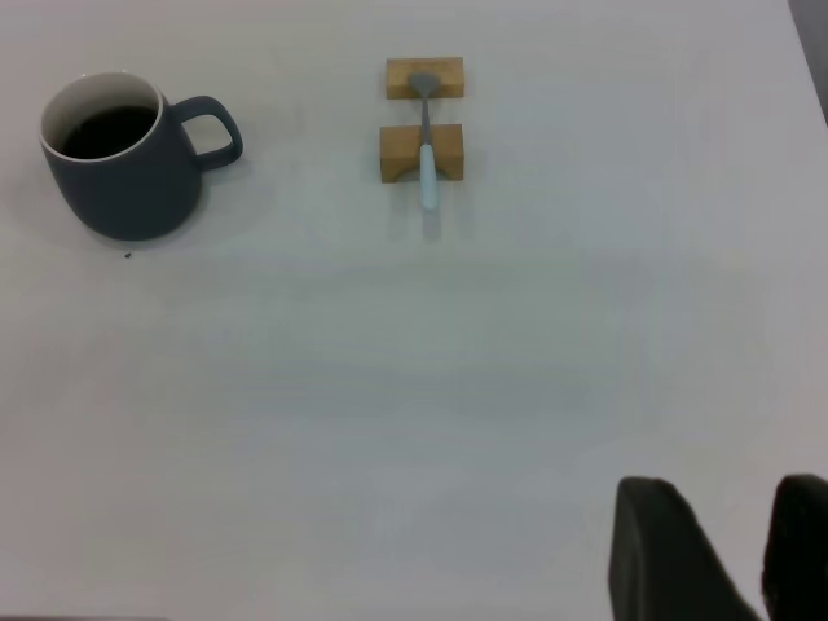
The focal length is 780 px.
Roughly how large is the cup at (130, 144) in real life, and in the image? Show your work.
Actual size ≈ 10.2 cm
Endpoints: (74, 212), (167, 101)
Size in pixels = √((167 - 74)² + (212 - 101)²) = 145 px
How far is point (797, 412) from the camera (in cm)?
49.6
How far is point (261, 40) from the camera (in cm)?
66.4
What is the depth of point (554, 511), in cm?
46.7
